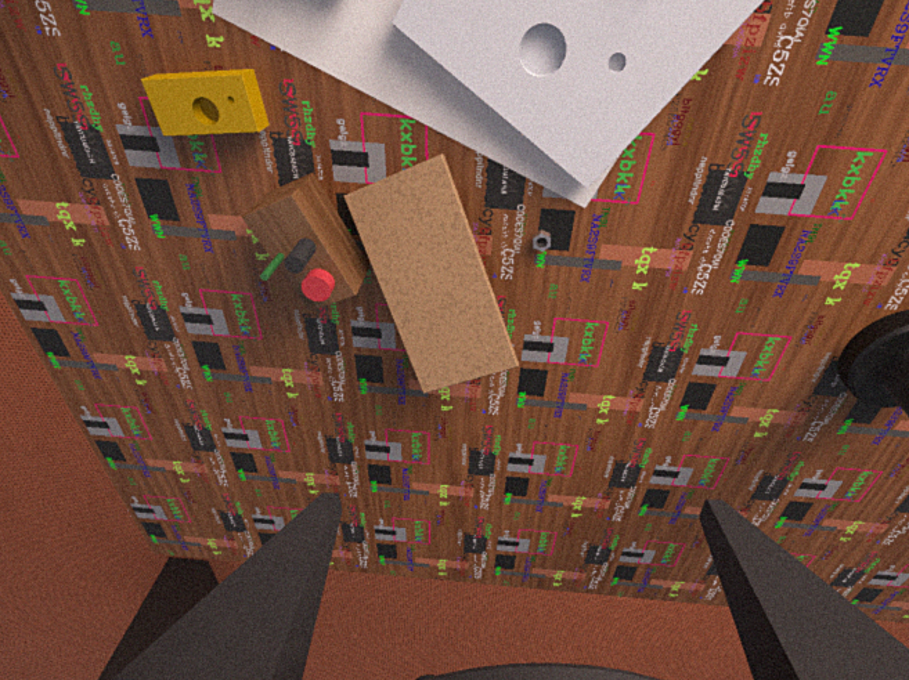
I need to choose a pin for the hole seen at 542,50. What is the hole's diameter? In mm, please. Around 28 millimeters.
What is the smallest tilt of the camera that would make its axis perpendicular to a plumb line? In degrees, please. Around 53°.
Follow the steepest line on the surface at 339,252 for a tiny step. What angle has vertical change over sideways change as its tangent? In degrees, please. Around 90°.
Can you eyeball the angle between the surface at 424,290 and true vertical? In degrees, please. Around 69°.
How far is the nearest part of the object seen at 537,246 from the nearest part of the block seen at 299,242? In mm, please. Around 132 millimeters.
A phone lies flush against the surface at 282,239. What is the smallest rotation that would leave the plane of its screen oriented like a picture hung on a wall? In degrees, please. Around 90°.
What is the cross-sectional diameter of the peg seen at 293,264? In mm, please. Around 13 millimeters.
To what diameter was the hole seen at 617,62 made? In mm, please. Around 11 millimeters.
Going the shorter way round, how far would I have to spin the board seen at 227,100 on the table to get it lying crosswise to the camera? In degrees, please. Around 5°.
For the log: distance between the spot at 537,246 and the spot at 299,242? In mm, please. Around 170 millimeters.
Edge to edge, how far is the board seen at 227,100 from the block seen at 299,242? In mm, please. Around 39 millimeters.
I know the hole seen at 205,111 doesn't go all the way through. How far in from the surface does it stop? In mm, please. Around 10 millimeters.
